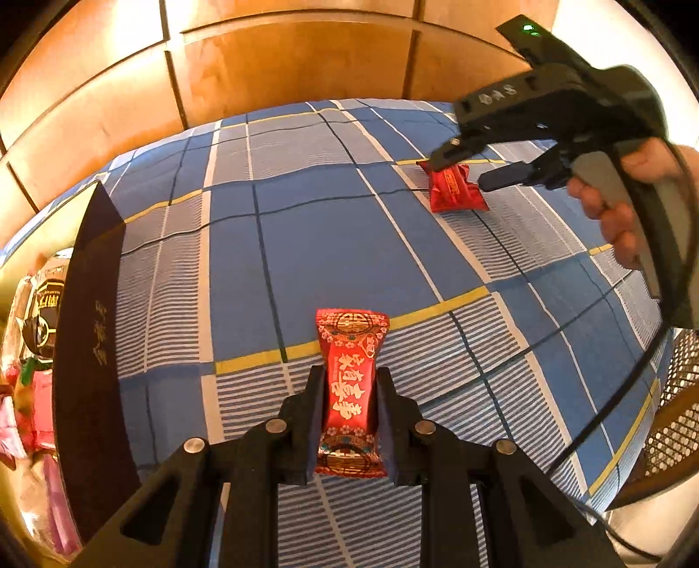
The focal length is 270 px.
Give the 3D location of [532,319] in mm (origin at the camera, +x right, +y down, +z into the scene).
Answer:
(123, 10, 147)

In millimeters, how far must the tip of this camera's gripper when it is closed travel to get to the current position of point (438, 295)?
72

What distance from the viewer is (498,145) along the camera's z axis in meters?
0.295

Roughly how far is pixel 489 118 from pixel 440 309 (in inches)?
4.53

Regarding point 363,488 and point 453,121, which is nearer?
point 363,488

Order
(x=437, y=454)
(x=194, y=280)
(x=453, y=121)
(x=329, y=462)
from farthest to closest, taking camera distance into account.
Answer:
(x=453, y=121) > (x=194, y=280) > (x=329, y=462) > (x=437, y=454)

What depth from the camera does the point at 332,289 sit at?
0.152 m

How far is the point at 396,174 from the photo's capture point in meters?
0.222

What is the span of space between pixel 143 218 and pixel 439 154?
9.89 inches

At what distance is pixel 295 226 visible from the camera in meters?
0.177

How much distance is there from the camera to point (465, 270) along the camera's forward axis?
0.166 m

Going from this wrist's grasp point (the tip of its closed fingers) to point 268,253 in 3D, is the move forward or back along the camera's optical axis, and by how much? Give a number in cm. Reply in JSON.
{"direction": "forward", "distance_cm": 3.3}

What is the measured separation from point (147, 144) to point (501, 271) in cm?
51.1

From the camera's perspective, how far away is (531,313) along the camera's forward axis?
14.9cm

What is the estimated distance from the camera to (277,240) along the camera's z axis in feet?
0.557

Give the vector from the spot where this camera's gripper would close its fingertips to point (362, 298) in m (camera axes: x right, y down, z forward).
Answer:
(0.009, -0.038, 0.019)

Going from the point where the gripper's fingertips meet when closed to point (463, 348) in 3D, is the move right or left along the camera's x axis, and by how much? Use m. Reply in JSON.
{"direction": "right", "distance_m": 0.064}

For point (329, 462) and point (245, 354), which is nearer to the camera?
point (329, 462)

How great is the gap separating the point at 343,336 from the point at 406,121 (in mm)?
332

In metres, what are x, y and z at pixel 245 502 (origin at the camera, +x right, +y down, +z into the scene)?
(-0.022, 0.043, 0.043)

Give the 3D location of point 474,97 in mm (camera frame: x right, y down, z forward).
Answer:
(71, -116, 104)

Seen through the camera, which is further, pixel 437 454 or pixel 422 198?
pixel 422 198

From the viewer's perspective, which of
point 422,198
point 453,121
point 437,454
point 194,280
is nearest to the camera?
point 437,454

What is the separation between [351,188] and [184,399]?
0.190m

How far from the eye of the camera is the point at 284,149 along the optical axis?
236 millimetres

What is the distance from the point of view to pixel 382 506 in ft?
0.302
